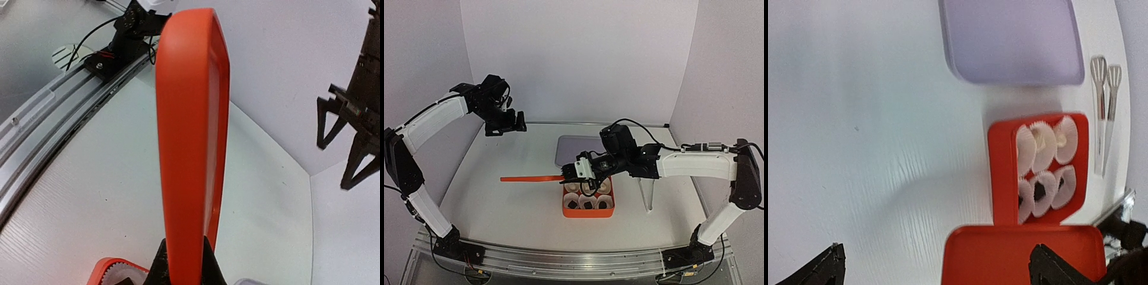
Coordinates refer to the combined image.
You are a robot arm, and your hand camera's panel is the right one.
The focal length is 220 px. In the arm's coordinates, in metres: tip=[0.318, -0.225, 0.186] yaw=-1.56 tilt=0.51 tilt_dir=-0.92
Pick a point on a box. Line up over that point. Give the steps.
Box: pixel (996, 167)
Where the gripper would land: (877, 172)
Offset right in the image: about 0.162 m
Offset up in the image: about -0.005 m (measured in the arm's xy plane; from this camera angle, the point appears above the landing spot)
Image right, in the arm's axes = (cos(yaw), sin(yaw)) = (cos(-1.56), sin(-1.56)) = (0.011, -1.000)
Image up, in the arm's axes = (-sin(yaw), cos(yaw)) = (1.000, 0.011)
Move = offset right * image right + offset up * image up = 0.162 * (0.011, -1.000) + (-0.005) * (1.000, 0.011) = (-0.003, -0.162) m
Target = tip + move = (0.318, -0.225) + (-0.003, -0.162) = (0.315, -0.387) m
Length of the move = sqrt((-0.003)^2 + (-0.162)^2) = 0.162 m
Lined up before the move (within 0.02 m)? 0.162 >= 0.02, so no
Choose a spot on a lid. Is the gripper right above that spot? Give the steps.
Lid: pixel (1013, 269)
Where the gripper would land: (877, 172)
Offset right in the image: about 0.101 m
Offset up in the image: about -0.078 m
Image right, in the arm's axes = (cos(yaw), sin(yaw)) = (cos(-1.56), sin(-1.56)) = (0.011, -1.000)
Image up, in the arm's axes = (-sin(yaw), cos(yaw)) = (1.000, 0.011)
Move = offset right * image right + offset up * image up = 0.101 * (0.011, -1.000) + (-0.078) * (1.000, 0.011) = (-0.077, -0.102) m
Target = tip + move = (0.318, -0.225) + (-0.077, -0.102) = (0.241, -0.327) m
Length of the move = sqrt((-0.077)^2 + (-0.102)^2) = 0.128 m
Lined up (within 0.02 m)? 0.128 >= 0.02, so no
